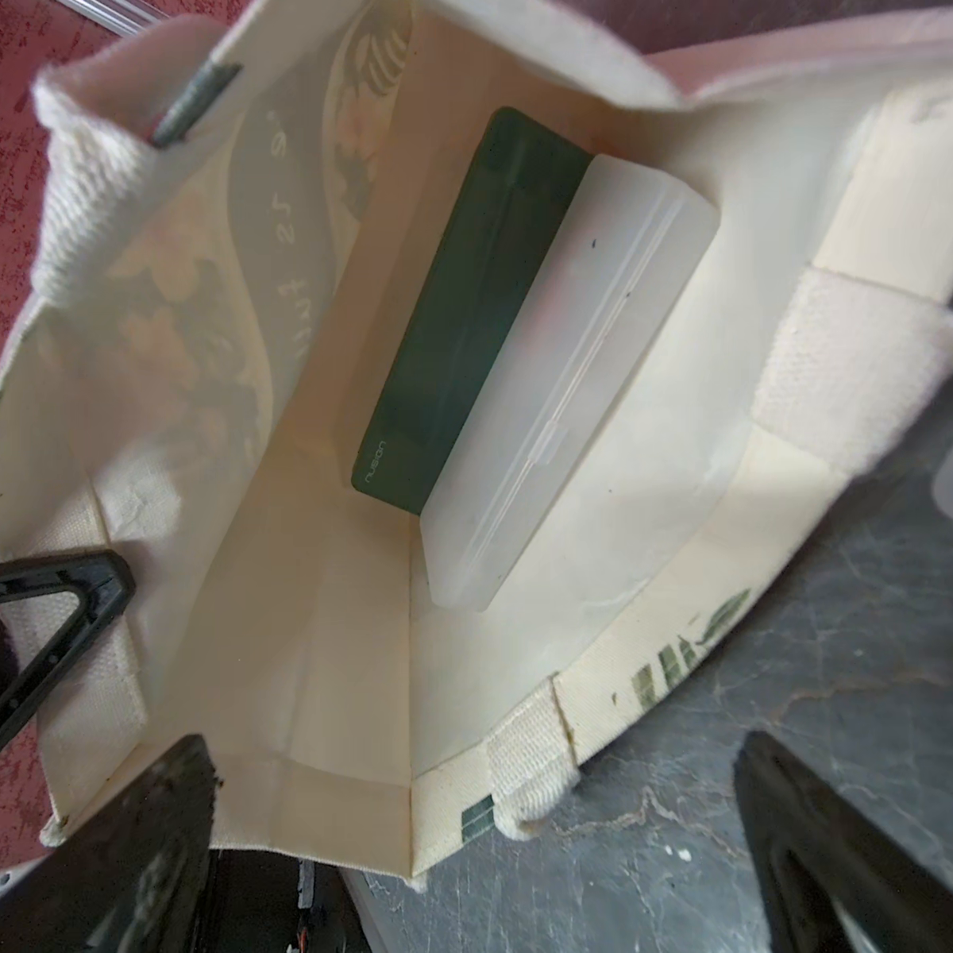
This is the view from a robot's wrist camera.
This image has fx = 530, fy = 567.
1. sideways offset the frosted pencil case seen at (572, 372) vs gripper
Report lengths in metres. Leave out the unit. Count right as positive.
+0.042
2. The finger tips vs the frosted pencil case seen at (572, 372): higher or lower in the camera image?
lower
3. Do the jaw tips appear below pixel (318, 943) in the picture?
no
